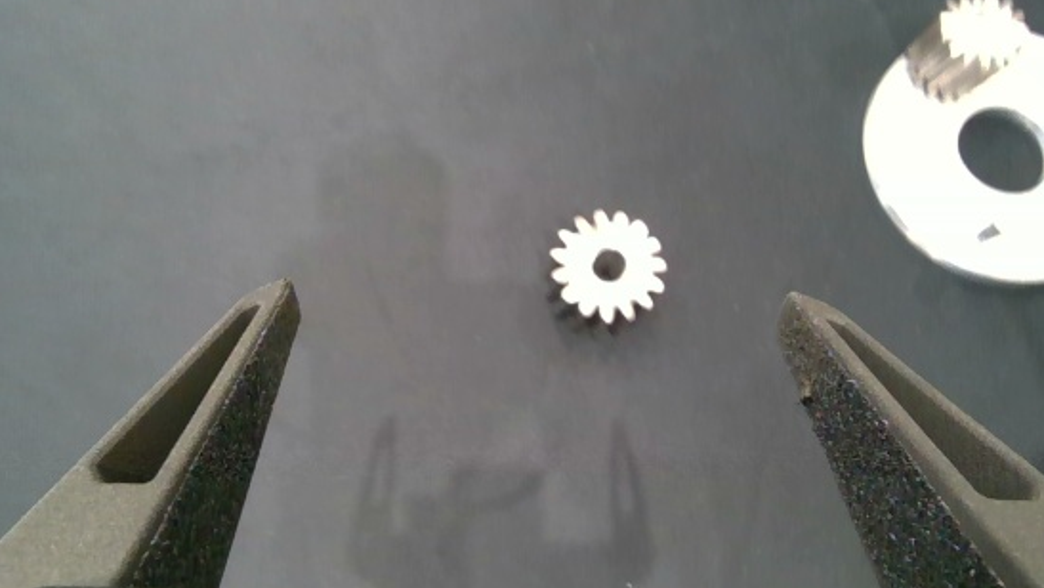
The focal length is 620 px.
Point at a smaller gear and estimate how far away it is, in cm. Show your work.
Pixel: (968, 46)
Edge pixels: (940, 18), (994, 72)
Span in pixels = √((994 − 940)² + (72 − 18)²) = 76 px
Physical span ≈ 3.6 cm
Depth = focal length × physical span / span in pixels = 620 × 3.6 / 76 = 29.4 cm
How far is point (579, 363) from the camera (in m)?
0.289
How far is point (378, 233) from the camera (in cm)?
29.8
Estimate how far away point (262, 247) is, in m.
0.295
